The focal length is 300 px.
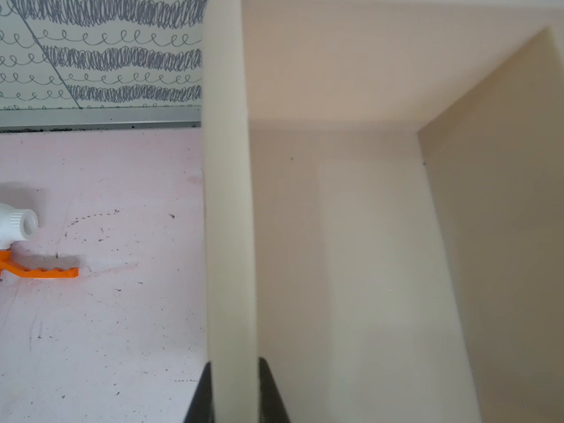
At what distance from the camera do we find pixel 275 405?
0.076 meters

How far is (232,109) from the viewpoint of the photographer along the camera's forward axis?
0.259 ft

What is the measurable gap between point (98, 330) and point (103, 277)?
0.163 ft

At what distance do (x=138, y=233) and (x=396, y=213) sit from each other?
0.851 ft

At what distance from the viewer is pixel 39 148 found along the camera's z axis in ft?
0.989

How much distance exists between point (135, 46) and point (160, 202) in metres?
0.152

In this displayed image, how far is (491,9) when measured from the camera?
0.114 m

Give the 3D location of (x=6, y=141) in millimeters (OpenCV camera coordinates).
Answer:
(-314, -74, 293)

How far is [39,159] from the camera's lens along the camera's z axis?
299mm

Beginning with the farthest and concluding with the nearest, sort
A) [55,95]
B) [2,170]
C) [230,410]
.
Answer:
[55,95] > [2,170] > [230,410]

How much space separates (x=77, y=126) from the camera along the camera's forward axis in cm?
33.3

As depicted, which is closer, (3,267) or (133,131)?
(3,267)

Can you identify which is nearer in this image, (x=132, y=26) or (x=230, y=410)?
(x=230, y=410)

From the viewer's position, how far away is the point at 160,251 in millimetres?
312

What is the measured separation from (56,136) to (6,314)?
0.187 meters

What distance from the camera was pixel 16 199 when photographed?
0.927ft

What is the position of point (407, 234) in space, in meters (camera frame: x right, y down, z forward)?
(0.067, 0.012, 0.178)
